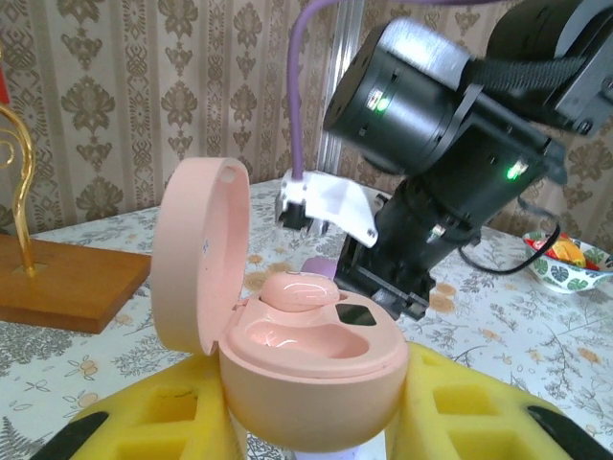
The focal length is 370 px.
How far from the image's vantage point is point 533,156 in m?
0.203

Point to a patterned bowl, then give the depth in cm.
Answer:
(565, 266), 48.2 cm

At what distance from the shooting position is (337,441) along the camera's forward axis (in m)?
0.064

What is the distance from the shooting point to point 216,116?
2.208 ft

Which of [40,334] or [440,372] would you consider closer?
[440,372]

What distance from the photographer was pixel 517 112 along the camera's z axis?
0.672 ft

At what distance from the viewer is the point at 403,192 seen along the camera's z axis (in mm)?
250

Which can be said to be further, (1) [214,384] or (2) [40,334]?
(2) [40,334]

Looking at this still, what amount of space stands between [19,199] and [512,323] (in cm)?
54.7

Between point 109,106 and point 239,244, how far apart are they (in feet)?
1.719

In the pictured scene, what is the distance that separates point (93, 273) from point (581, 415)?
1.600ft

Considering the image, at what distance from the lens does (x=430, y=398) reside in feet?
0.209

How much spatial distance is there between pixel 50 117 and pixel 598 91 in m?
0.557

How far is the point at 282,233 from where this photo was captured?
0.584m

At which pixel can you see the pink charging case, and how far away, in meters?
(306, 359), 0.063 meters

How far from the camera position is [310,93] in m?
0.858

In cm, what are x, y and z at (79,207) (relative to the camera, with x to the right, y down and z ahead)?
(-33.2, -3.3, 53.3)

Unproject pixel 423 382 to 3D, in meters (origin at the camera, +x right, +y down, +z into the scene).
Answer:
(0.021, 0.028, 0.068)

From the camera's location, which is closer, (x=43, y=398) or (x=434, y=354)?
(x=434, y=354)
